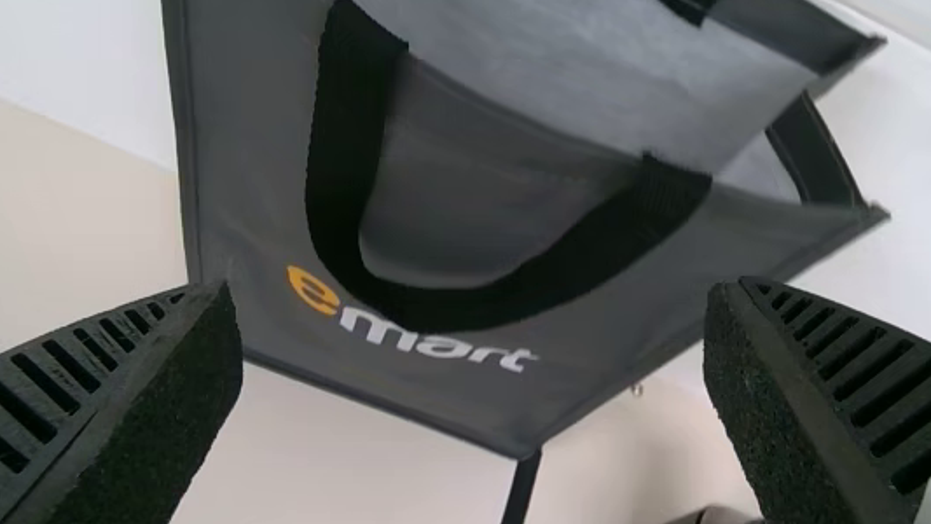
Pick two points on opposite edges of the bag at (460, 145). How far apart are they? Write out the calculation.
Actual span ≈ 32.2 cm
Edges: (180, 159), (823, 127)
Span in pixels = √((823 − 180)² + (159 − 127)²) = 644 px
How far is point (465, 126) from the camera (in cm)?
23.4
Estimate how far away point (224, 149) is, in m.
0.324
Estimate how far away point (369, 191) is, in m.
0.274
